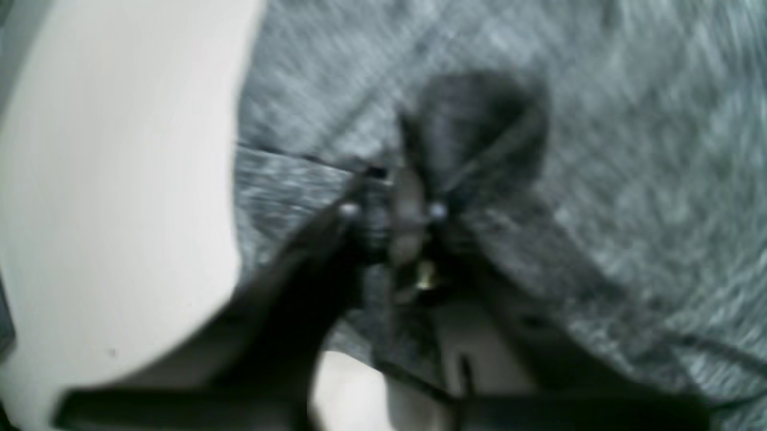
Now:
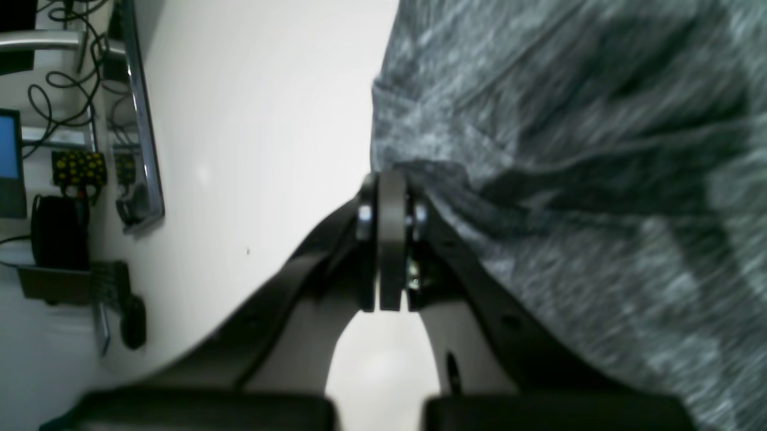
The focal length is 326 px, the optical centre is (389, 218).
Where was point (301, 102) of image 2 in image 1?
[154, 196]
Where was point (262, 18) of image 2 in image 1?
[102, 124]
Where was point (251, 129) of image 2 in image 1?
[105, 227]
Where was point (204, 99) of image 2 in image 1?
[44, 203]
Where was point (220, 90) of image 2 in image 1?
[62, 193]
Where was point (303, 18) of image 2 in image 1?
[144, 124]
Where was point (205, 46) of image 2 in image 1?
[39, 150]
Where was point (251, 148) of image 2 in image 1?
[108, 246]
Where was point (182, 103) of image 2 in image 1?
[15, 210]
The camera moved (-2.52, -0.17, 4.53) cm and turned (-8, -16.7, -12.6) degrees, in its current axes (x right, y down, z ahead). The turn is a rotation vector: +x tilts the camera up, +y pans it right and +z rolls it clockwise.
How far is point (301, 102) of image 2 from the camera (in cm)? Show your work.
In image 1: (154, 196)
Lens distortion: small
With the camera's turn undone = (154, 196) rotated by (8, 16.7, 12.6) degrees = (285, 120)
Shift in y = 120 - 102 = 18 px
Pixels from centre = 120 - 218 = -98 px
Depth = (focal length · move down - pixels from centre · move ahead) / shift = (326 · (-0.17) - (-98) · 4.53) / 18 = (-55.42 - (-443.94)) / 18 = 388.52 / 18 = 21.6 cm
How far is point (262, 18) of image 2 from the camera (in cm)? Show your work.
In image 1: (102, 124)
Lens distortion: small
With the camera's turn undone = (102, 124) rotated by (8, 16.7, 12.6) degrees = (255, 49)
Shift in y = 49 - 18 = 31 px
Pixels from centre = 49 - 218 = -169 px
Depth = (focal length · move down - pixels from centre · move ahead) / shift = (326 · (-0.17) - (-169) · 4.53) / 31 = (-55.42 - (-765.57)) / 31 = 710.15 / 31 = 22.9 cm
